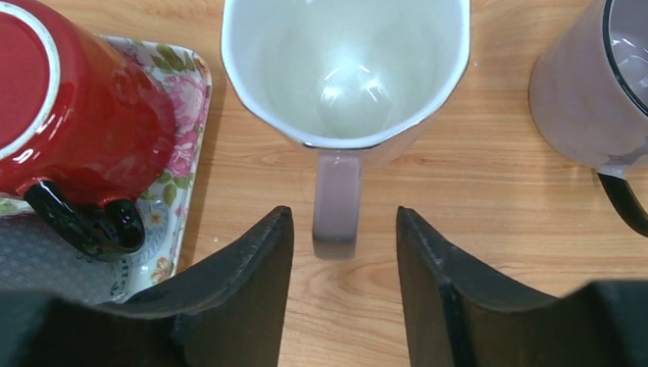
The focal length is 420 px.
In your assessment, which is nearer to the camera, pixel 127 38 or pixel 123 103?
pixel 123 103

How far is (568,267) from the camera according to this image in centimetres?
22.6

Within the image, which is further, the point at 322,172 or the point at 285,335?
the point at 285,335

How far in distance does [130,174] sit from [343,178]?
132 mm

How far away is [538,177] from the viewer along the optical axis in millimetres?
232

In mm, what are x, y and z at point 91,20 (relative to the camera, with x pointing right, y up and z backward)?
(-145, 102, -265)

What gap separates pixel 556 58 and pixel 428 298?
6.08 inches

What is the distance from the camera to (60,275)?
0.627 feet

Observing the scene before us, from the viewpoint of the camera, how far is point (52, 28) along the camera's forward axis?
169mm

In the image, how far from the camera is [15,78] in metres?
0.17

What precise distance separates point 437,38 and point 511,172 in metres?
0.12

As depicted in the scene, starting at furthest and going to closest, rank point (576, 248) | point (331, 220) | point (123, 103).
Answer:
point (576, 248) > point (123, 103) > point (331, 220)

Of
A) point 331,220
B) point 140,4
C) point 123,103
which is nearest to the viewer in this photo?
point 331,220

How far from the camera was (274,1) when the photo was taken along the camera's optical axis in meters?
0.15

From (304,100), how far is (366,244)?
9.1cm

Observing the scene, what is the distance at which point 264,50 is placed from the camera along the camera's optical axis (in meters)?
0.15

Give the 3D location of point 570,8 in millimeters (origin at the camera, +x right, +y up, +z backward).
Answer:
(148, 105, -240)

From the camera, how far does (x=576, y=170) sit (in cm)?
23.1

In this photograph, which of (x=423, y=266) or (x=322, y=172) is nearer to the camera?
(x=423, y=266)

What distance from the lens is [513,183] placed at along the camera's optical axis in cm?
23.3

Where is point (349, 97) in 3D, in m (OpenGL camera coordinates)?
(0.013, 0.042, -0.206)

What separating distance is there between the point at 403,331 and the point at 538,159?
12.3cm

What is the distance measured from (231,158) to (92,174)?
74mm
